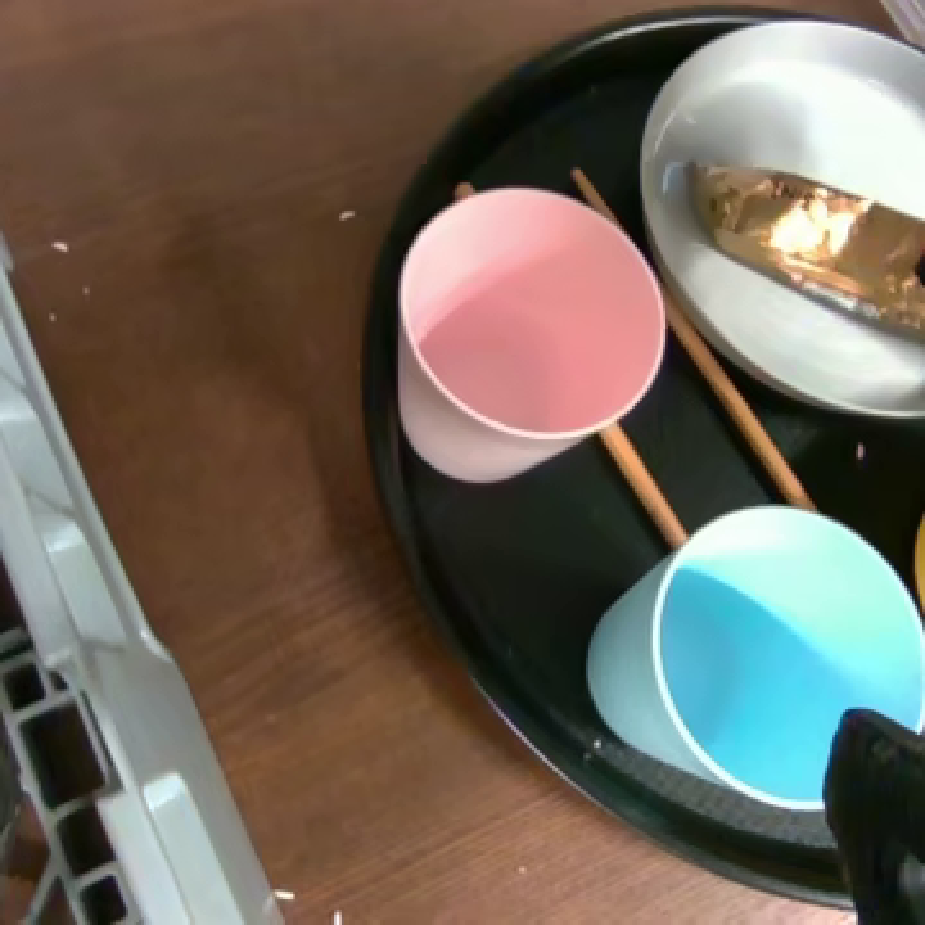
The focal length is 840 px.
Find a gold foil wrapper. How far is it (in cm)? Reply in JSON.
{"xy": [805, 232], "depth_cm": 32.6}
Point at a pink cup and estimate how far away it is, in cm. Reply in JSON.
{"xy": [533, 322], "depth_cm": 28.1}
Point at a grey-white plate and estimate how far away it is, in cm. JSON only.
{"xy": [805, 98], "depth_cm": 37.6}
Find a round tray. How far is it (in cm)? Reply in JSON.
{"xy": [525, 548], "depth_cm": 30.1}
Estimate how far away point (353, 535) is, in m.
0.30
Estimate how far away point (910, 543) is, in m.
0.32
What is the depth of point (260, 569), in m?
0.29
